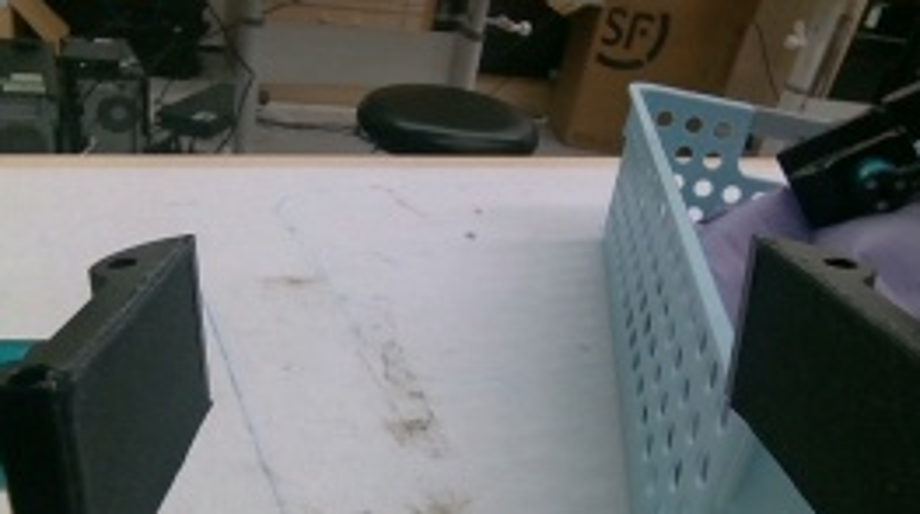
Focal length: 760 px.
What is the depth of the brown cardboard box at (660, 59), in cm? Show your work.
Real size ≈ 56.6 cm
Edge pixels: (570, 35), (726, 77)
Size in the image = √((726 - 570)² + (77 - 35)²) = 162 px
Distance from the camera = focal length × real size / size in the image = 760 × 56.6 / 162 = 265.5 cm
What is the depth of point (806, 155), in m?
0.300
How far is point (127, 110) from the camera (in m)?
1.567
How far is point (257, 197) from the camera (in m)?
0.397
